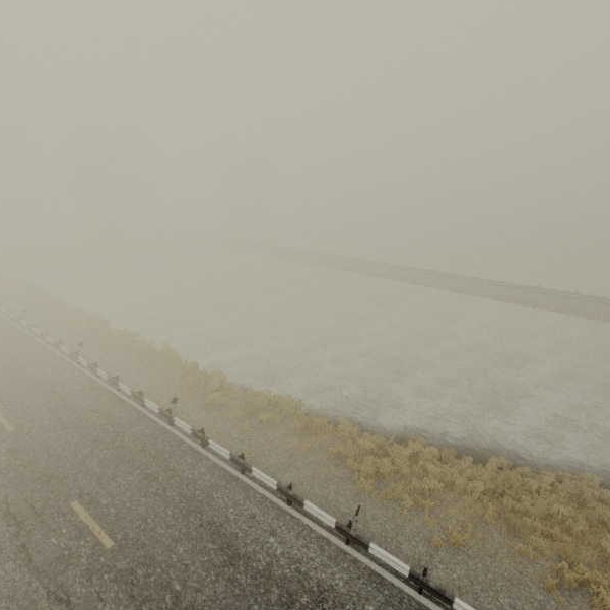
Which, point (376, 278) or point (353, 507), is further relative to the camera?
point (376, 278)

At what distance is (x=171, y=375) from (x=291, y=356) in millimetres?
6975

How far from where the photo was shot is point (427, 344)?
22318 mm

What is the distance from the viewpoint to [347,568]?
831cm

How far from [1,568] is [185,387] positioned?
8.17 metres

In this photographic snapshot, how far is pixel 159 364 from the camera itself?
17.9 metres

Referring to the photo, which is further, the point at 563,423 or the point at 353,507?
the point at 563,423

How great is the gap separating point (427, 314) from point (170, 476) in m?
23.7

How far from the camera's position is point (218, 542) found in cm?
882

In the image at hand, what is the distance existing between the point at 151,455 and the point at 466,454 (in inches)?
463

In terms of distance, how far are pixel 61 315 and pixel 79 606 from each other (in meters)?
20.8

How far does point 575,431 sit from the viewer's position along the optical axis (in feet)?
46.5

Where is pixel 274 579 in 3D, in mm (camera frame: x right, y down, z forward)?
(-741, 6728, 8025)

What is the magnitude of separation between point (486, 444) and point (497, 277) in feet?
113

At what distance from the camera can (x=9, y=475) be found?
10.7m

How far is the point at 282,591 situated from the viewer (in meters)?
7.78

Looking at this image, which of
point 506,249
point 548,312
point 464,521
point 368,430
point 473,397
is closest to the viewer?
point 464,521

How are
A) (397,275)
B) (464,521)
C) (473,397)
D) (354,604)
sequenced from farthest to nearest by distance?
(397,275) > (473,397) > (464,521) > (354,604)

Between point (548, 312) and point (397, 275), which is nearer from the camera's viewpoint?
point (548, 312)

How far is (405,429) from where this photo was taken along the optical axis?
13.9m
